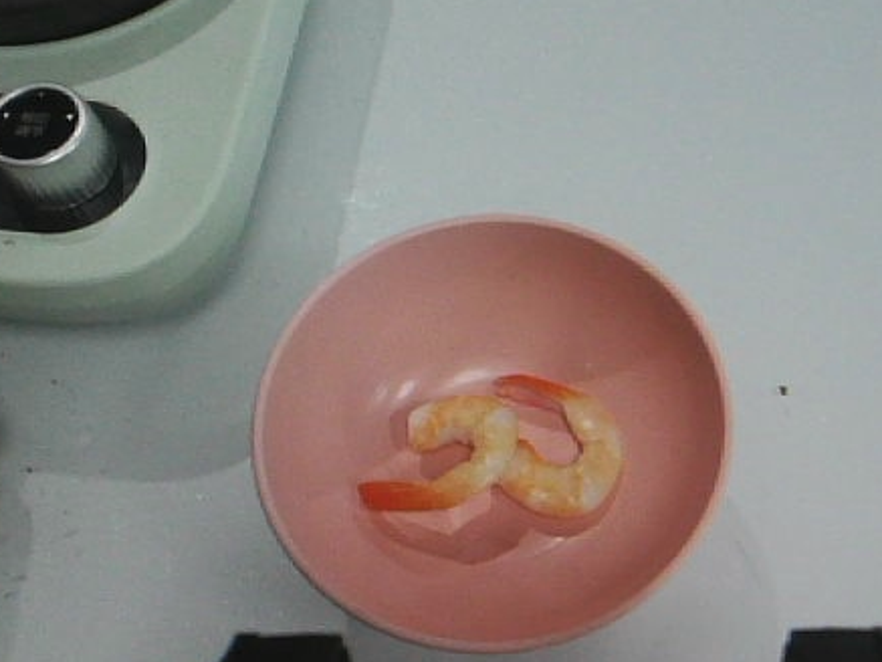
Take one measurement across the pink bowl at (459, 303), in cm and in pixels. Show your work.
Physical size: about 13.2 cm
Opposite edges: (255, 433), (727, 433)
Size in the image = 727 - 255 = 472 px
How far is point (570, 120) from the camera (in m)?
0.398
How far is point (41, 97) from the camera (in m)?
0.301
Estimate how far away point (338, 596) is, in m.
0.259
